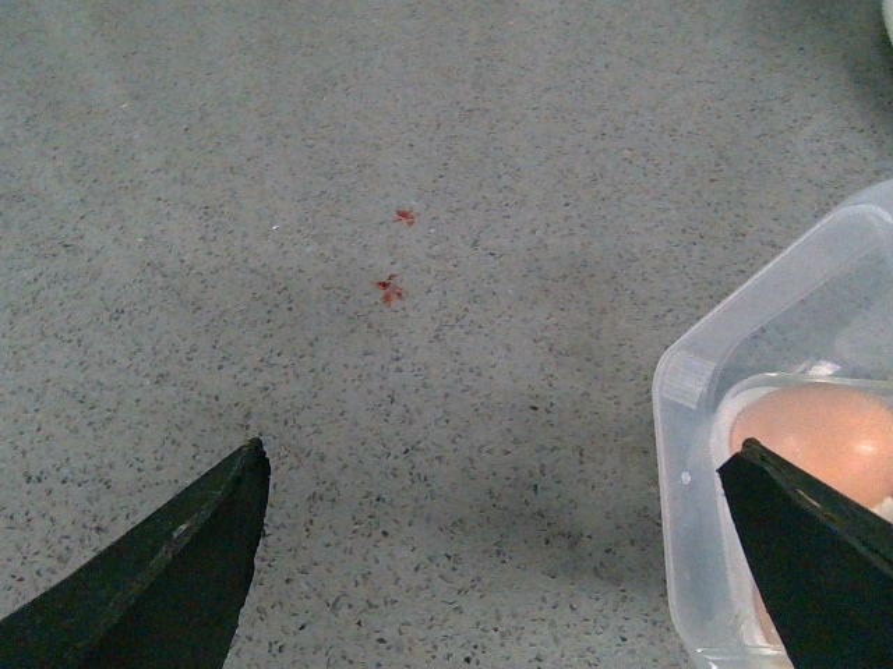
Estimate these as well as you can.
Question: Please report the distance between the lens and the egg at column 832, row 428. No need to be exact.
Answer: about 158mm

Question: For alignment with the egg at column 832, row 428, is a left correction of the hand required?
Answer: no

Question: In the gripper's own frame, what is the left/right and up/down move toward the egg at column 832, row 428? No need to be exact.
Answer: 102mm right / 31mm down

